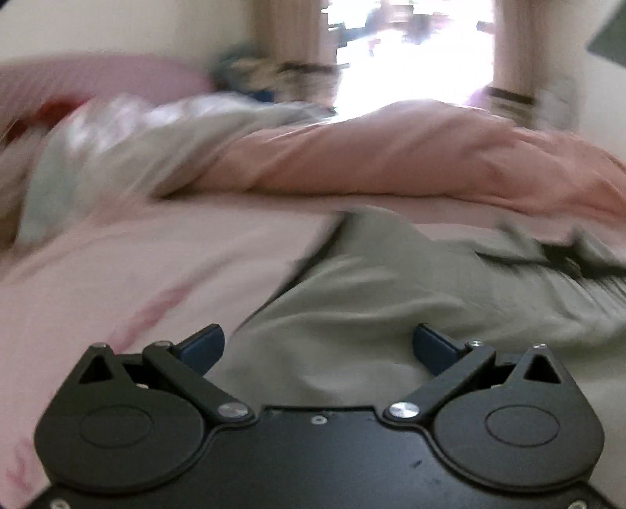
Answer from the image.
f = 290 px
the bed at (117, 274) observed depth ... 21.2 centimeters
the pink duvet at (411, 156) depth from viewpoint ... 39.8 centimeters
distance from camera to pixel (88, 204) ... 33.1 centimeters
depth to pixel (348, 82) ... 182.3 centimeters
